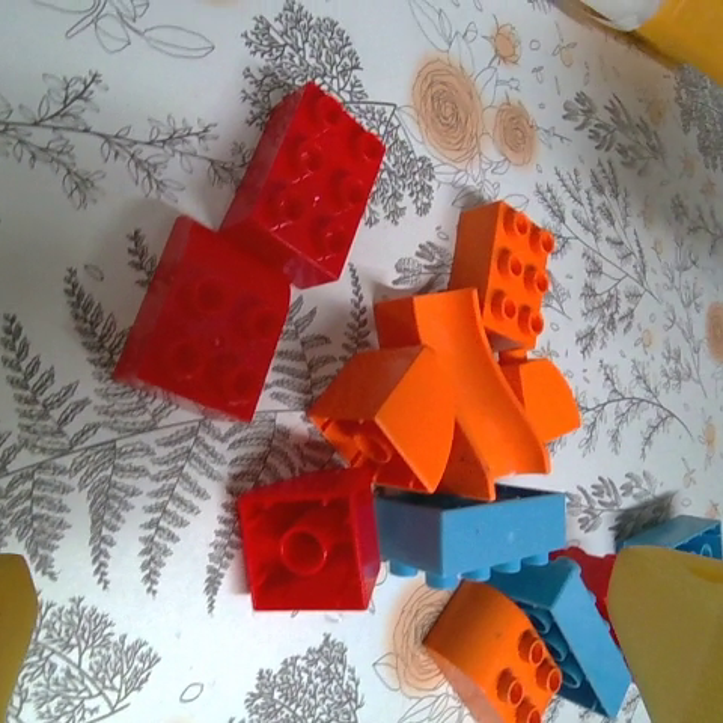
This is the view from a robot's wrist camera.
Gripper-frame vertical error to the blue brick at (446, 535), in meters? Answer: 0.05 m down
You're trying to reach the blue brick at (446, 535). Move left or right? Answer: right
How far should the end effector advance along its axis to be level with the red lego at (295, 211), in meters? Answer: 0.09 m
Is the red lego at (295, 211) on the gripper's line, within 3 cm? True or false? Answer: false
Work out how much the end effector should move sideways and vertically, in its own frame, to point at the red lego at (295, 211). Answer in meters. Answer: 0.01 m left; 0.04 m up
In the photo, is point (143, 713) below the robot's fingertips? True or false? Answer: true
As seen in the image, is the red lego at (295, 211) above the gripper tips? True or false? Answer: true
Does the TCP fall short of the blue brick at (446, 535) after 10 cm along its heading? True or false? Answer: false
